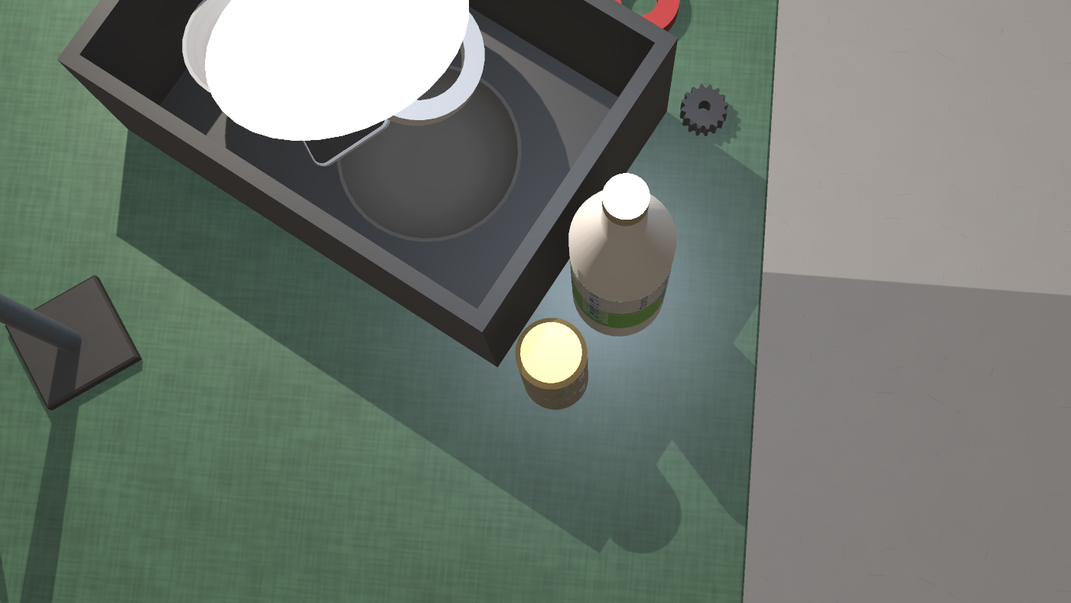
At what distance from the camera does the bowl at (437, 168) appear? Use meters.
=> about 1.24m
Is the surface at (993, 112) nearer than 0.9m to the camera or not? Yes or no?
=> no
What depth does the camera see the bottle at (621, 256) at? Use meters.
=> about 1.00m
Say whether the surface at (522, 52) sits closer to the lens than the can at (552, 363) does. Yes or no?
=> no
